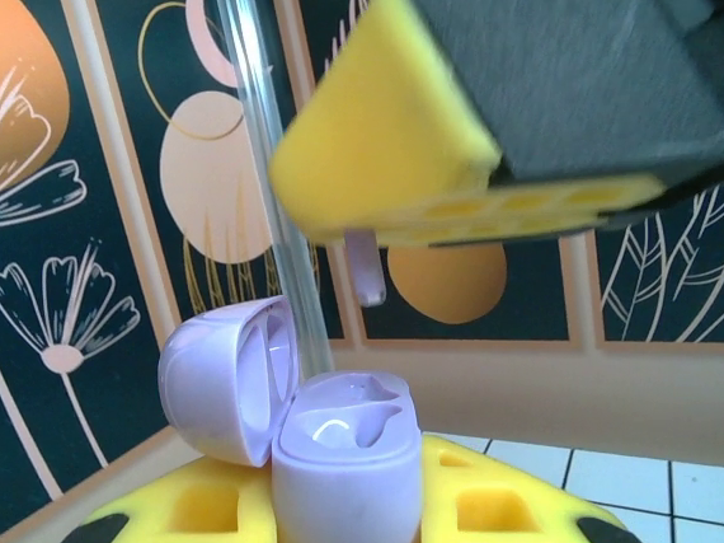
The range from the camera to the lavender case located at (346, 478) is 5.9 centimeters.
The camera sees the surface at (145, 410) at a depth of 59.6 centimeters.
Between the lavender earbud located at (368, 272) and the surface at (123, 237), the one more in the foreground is the lavender earbud located at (368, 272).
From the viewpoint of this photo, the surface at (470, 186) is 7.2 centimeters away.
